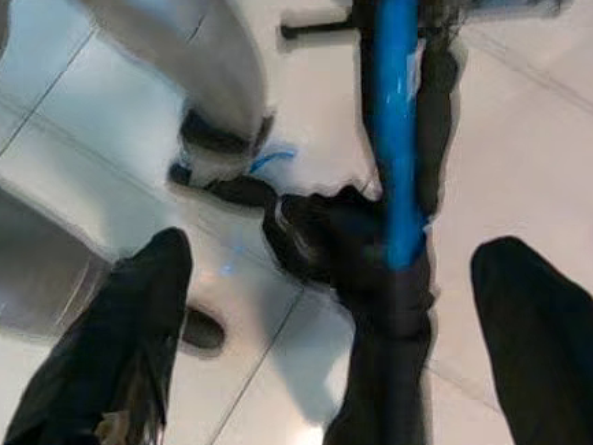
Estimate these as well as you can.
Tell me how far into the scene pixel [515, 419] sits, measured from the camera. In centimeters, please. Roughly is fine. Digits only.
Answer:
9
Report the depth value at pixel [21, 308]. In centimeters, please. Roughly is fine. Digits only.
Answer:
35
What's the range from the camera to pixel [238, 59], in centimeters? Roughly is fine. Digits only.
Answer:
40
Range to pixel [589, 67], in centimeters? Roughly is fine. Digits only.
Answer:
86
